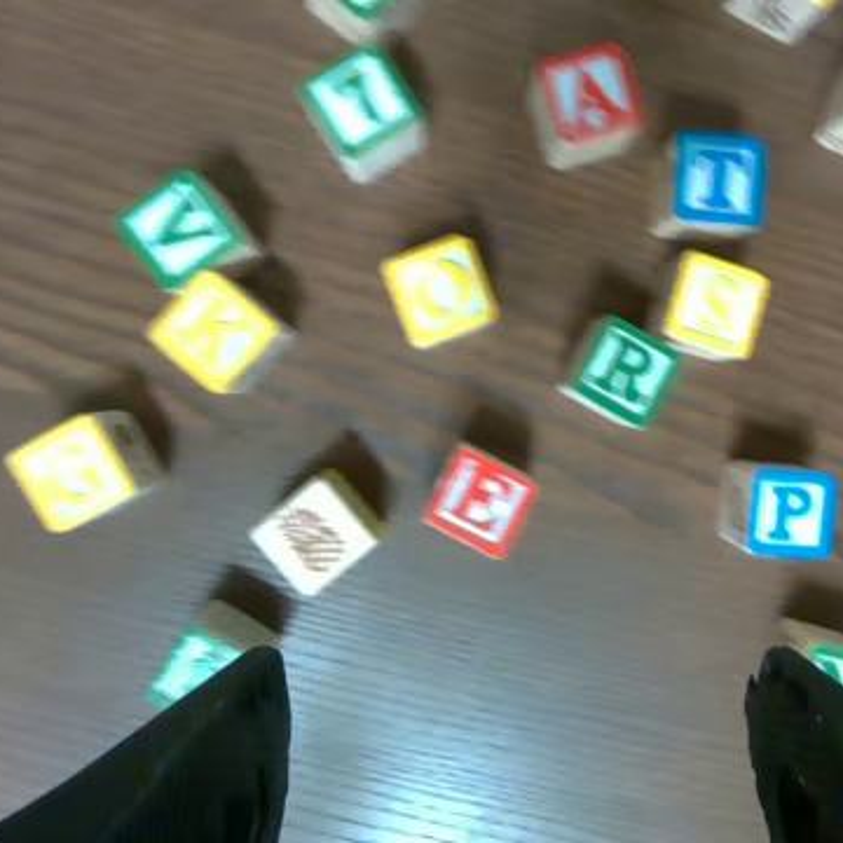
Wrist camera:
Told to pick the object farther right in the photo, which should the robot choose: the green cube at (626, 371) or the plain yellowish cube at (83, 467)?
Answer:
the green cube
If the green cube at (626, 371) and the plain yellowish cube at (83, 467) traded places in a tray, with the plain yellowish cube at (83, 467) moving to where the green cube at (626, 371) is, which way in the image would the plain yellowish cube at (83, 467) move, left or right?
Answer:
right
